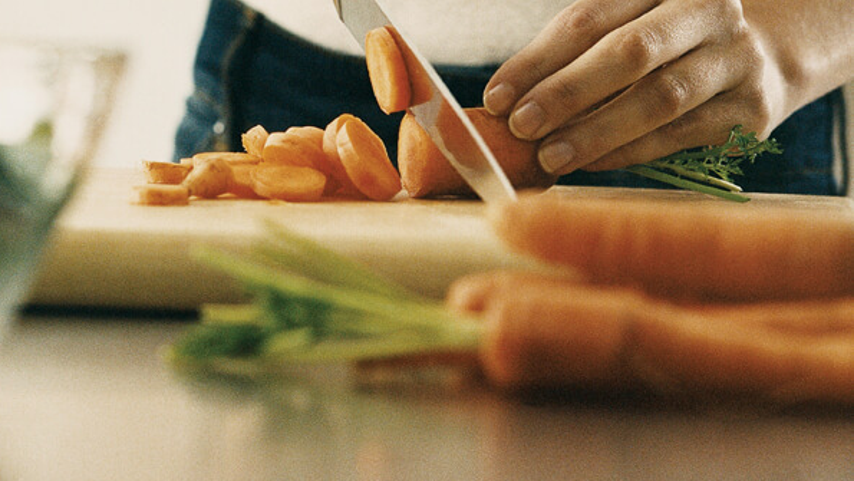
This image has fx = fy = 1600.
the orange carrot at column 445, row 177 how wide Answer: about 4.0 centimetres
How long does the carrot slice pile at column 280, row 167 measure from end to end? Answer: about 11.5 centimetres
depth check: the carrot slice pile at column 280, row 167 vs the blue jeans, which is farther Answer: the blue jeans
